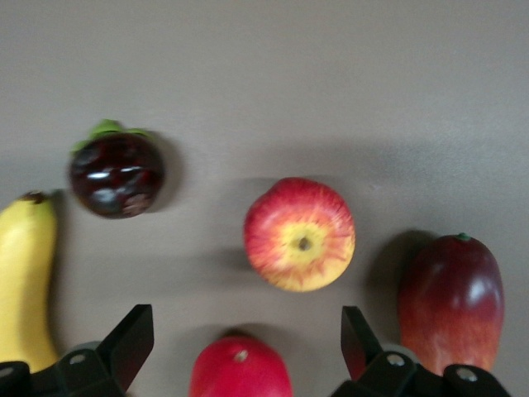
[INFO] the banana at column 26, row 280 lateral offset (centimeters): 16.2 to the left
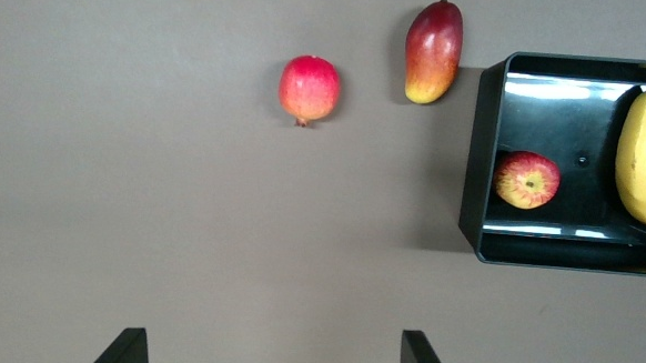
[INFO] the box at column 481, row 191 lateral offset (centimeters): 22.5 to the right
